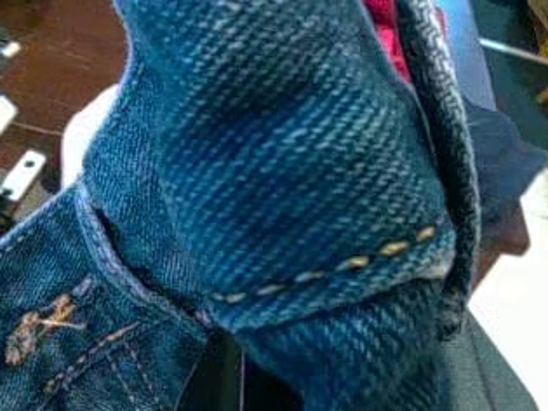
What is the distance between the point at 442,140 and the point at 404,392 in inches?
1.03

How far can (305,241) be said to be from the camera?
6.2 centimetres

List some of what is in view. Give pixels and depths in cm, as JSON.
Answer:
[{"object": "denim", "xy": [279, 152], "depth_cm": 6.1}]

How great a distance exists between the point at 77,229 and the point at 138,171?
2.3cm

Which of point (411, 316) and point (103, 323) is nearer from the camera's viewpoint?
point (411, 316)

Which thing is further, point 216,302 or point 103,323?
point 103,323

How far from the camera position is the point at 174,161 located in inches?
2.56

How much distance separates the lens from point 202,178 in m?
0.06

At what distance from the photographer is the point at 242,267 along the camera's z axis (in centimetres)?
6.4

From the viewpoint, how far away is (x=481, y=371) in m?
0.07

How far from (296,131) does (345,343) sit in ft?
0.06

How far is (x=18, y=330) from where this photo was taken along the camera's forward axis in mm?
132

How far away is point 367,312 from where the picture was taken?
0.203 ft

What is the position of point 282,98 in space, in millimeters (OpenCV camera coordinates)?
(1, -9, 61)

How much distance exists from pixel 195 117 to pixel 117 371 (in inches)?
3.05

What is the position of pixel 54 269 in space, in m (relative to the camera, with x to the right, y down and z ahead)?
(-0.038, 0.011, 0.125)

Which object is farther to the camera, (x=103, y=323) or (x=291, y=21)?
(x=103, y=323)

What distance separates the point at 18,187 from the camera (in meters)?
0.38
